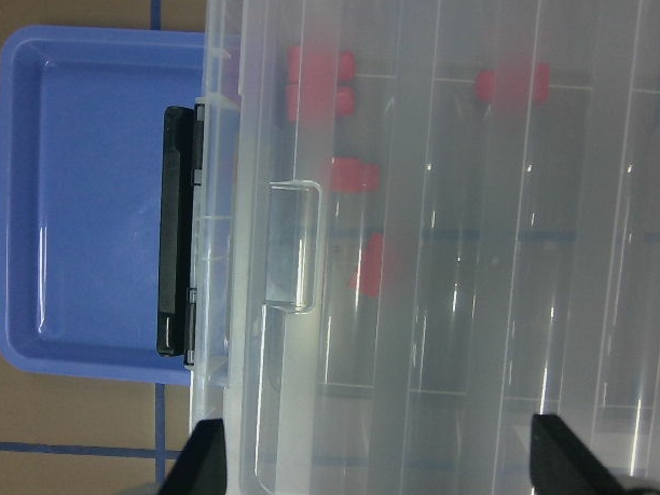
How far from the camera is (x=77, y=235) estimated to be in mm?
511

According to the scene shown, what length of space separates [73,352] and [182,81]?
11.60 inches

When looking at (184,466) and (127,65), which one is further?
(127,65)

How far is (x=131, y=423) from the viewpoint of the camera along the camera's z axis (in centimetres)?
52.7

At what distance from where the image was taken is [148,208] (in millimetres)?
504

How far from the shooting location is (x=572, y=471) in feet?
0.388

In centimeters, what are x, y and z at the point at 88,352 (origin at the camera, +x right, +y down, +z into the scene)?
(-24.6, 10.7, 51.4)

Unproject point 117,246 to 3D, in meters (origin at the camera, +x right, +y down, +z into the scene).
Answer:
(-0.216, -0.001, 0.509)

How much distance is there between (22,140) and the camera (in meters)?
0.485

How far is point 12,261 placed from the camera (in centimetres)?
49.1

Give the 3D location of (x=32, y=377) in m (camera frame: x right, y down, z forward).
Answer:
(-0.312, 0.137, 0.527)

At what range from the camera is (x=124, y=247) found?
20.02 inches

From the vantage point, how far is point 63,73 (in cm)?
49.7

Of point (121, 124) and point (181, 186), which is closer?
point (181, 186)

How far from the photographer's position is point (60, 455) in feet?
1.759

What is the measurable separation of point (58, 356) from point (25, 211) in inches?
5.81

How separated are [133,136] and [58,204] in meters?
0.104

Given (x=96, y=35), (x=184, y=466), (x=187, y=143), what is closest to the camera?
(x=184, y=466)

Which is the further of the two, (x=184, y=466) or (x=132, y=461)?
(x=132, y=461)

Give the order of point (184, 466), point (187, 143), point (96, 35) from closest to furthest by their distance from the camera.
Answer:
point (184, 466)
point (187, 143)
point (96, 35)

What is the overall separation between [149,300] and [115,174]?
0.431 feet

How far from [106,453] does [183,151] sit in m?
0.367
